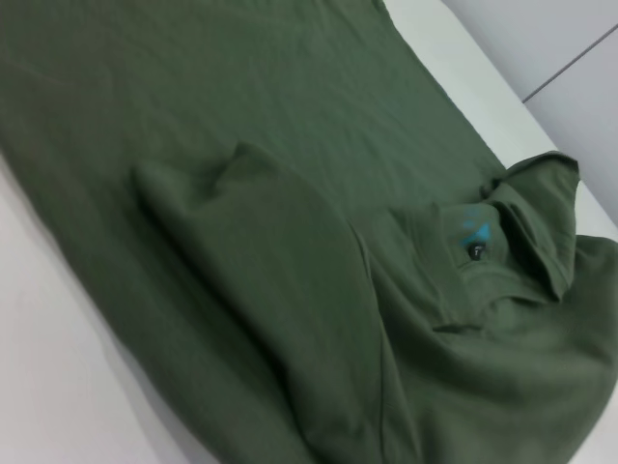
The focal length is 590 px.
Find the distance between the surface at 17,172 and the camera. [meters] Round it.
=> 0.22 meters from the camera.
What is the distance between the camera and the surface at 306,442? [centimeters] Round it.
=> Close to 23 centimeters.
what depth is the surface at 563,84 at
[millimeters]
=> Depth: 895 millimeters.
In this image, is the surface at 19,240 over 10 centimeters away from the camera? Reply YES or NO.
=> YES
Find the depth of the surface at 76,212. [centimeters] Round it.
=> 22 centimeters from the camera.
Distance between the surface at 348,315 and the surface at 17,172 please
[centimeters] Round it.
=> About 14 centimeters apart.
